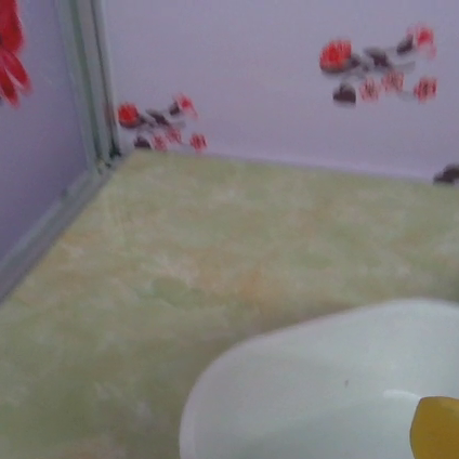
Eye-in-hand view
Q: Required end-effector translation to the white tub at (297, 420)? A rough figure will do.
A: 5 cm to the right, 11 cm down and 8 cm forward, gripper frame.
